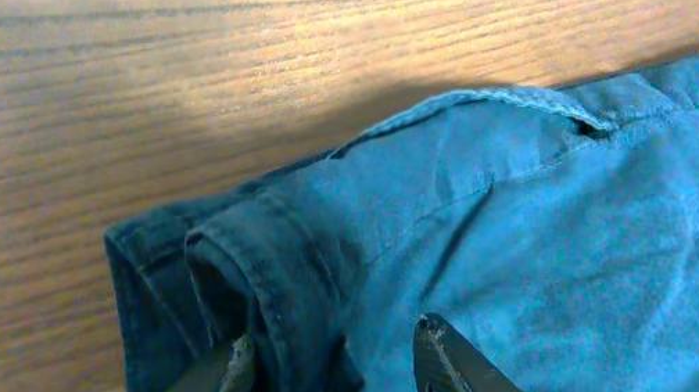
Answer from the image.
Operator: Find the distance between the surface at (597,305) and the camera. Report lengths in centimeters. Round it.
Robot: around 15 centimeters
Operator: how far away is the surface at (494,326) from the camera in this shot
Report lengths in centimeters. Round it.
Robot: around 15 centimeters
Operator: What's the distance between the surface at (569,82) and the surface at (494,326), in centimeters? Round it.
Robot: around 14 centimeters
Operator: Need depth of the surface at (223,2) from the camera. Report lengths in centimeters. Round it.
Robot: around 18 centimeters
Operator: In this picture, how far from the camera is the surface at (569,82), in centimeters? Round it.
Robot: around 22 centimeters
